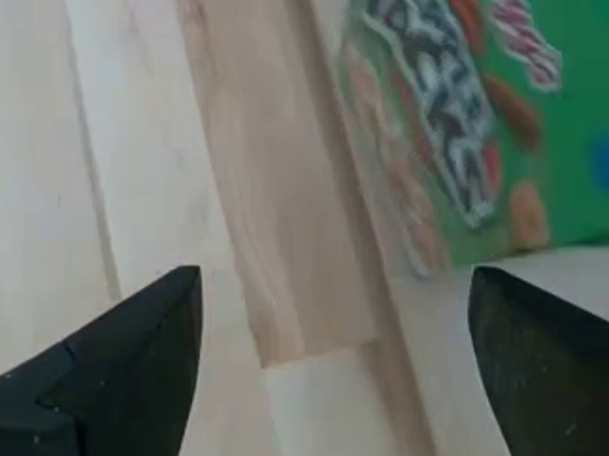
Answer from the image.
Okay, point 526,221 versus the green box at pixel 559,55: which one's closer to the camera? green box at pixel 559,55
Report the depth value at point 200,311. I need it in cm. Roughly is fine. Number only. 10
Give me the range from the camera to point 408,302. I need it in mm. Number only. 220
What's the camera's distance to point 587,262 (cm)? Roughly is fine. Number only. 18
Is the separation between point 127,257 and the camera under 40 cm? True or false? True.
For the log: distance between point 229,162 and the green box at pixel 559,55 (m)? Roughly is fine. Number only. 0.16
